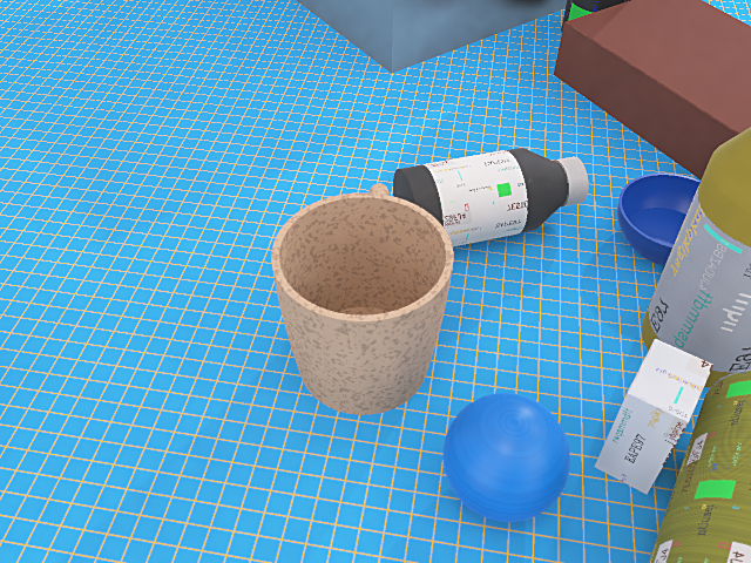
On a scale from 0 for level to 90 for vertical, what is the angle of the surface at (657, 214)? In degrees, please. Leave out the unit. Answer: 1
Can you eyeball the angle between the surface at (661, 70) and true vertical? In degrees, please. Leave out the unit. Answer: 90
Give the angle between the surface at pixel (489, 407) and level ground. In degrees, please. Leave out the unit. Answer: 29
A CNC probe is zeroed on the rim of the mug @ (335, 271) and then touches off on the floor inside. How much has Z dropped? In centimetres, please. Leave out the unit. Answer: 8
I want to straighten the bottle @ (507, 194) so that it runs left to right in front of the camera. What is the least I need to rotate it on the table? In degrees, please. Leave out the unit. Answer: 16
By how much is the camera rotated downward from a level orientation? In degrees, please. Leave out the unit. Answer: 47
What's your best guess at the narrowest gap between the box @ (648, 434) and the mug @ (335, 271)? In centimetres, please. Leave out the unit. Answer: 9
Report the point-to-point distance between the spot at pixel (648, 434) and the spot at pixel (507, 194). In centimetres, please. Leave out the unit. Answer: 17
